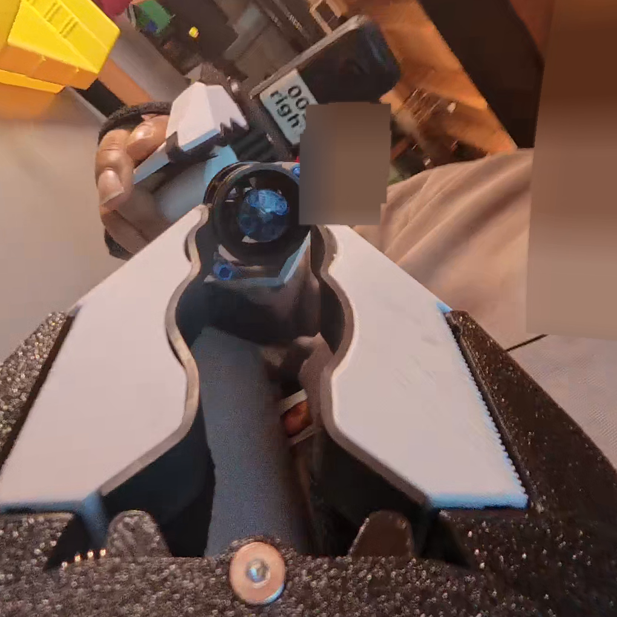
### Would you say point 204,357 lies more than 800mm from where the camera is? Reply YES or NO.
NO.

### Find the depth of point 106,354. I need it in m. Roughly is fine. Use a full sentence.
The distance between the lens and point 106,354 is 0.08m.

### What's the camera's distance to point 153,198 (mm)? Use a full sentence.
The distance from the camera to point 153,198 is 243mm.

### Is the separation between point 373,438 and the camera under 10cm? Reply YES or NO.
YES.

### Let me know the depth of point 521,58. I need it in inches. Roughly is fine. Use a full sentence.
The camera is separated from point 521,58 by 155in.

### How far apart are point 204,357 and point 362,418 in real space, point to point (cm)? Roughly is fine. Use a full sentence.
The actual distance between point 204,357 and point 362,418 is close to 29cm.

